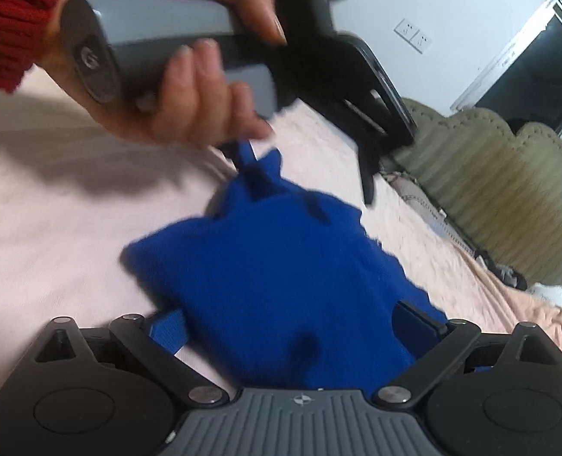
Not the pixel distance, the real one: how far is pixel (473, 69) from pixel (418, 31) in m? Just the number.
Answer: 0.34
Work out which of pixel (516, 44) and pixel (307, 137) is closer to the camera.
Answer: pixel (307, 137)
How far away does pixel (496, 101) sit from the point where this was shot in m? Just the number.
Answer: 1.30
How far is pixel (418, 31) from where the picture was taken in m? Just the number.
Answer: 1.22
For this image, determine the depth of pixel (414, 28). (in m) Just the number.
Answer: 1.21
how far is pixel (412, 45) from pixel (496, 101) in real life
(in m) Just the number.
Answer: 0.54
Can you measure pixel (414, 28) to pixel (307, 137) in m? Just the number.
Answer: 1.20
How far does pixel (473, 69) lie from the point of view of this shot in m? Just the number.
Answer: 1.23
